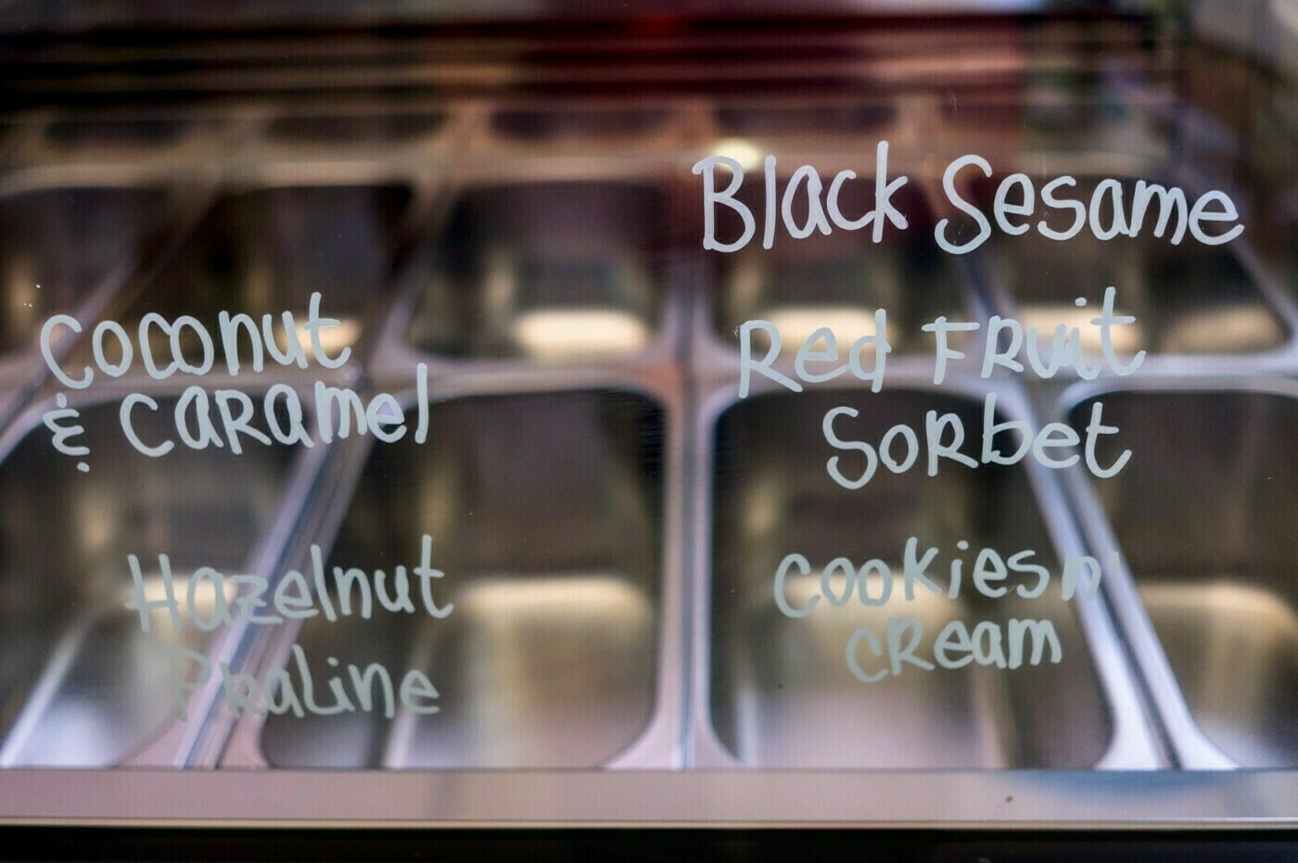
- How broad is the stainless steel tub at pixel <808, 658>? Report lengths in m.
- 0.167 m.
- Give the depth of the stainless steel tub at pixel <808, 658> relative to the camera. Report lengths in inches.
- 27.1 in.
